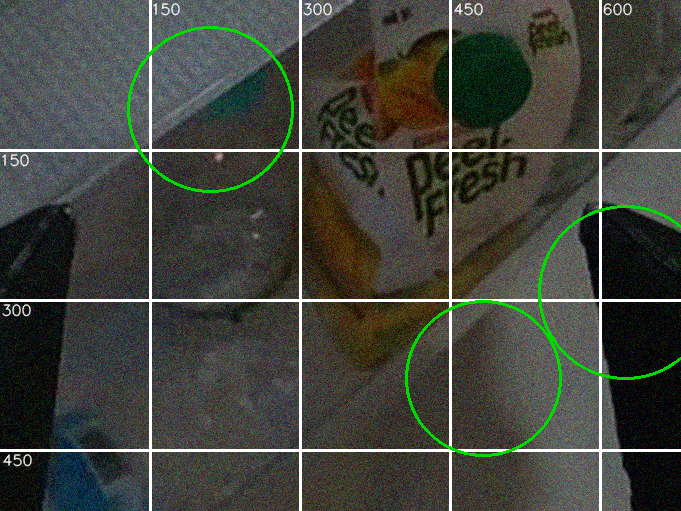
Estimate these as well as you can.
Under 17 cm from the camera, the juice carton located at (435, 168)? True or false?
false

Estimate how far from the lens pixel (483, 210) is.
34.6 cm

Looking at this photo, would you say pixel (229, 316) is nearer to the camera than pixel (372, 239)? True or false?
false

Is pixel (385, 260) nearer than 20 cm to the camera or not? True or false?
false

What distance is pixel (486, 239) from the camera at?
36.5 cm

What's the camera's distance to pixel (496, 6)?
29.5 cm

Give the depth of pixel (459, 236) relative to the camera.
35.2 cm

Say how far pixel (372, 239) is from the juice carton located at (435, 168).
3.4 cm

